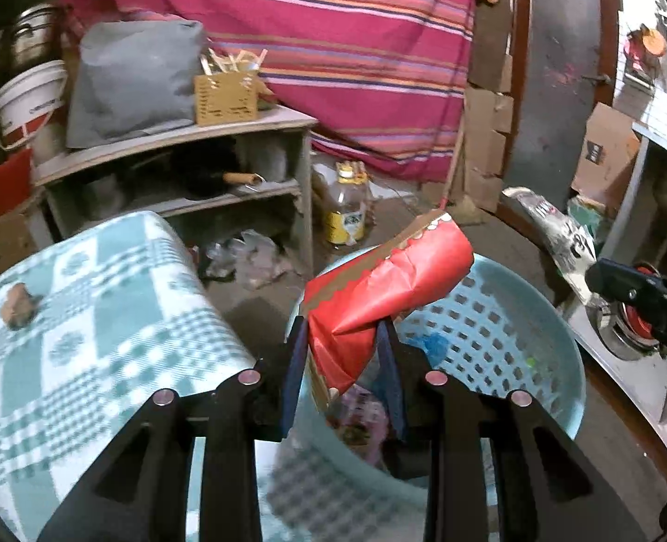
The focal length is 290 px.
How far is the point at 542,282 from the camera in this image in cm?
105.9

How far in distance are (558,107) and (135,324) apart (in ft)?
5.413

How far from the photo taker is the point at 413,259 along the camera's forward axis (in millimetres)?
113

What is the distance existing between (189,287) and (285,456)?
0.185 meters

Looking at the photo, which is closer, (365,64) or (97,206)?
(97,206)

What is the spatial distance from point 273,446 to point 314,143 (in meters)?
1.133

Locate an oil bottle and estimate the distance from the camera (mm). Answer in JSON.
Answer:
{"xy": [348, 209], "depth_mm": 1056}

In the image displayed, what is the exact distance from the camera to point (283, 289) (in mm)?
975

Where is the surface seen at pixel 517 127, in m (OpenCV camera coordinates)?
(0.970, -0.742, 1.147)

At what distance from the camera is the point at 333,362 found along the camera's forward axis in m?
0.116

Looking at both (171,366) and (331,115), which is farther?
(331,115)

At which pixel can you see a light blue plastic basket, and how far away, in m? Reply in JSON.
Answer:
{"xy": [503, 310], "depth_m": 0.272}

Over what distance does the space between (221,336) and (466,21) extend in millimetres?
1632

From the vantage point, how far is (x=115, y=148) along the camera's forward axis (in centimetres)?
50.7

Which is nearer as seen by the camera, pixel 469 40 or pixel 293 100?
pixel 293 100

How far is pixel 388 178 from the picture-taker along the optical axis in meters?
1.400

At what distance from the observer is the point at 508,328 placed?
0.268 m

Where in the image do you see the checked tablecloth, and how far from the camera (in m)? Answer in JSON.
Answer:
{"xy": [109, 306], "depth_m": 0.223}

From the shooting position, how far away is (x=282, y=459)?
139mm

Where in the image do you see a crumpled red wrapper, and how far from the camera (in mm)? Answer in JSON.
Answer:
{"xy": [388, 279], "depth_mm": 114}

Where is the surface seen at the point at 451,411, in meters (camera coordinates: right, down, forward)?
(0.029, 0.036, 0.062)
